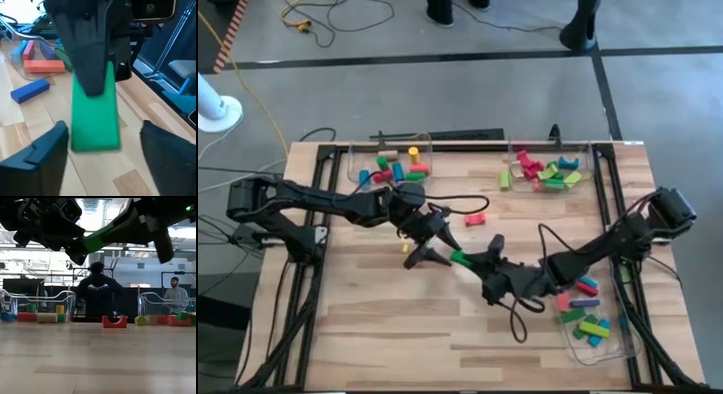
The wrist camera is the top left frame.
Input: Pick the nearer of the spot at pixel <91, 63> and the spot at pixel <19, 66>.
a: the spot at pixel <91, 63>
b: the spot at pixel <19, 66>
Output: a
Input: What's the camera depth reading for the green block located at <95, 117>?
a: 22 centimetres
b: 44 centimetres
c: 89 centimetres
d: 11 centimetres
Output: d
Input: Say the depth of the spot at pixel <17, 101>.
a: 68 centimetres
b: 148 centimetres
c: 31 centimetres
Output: c
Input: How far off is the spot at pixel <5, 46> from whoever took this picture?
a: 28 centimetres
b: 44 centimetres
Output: b
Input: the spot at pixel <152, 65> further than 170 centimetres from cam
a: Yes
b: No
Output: a
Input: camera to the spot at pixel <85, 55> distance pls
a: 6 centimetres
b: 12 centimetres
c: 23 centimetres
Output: b
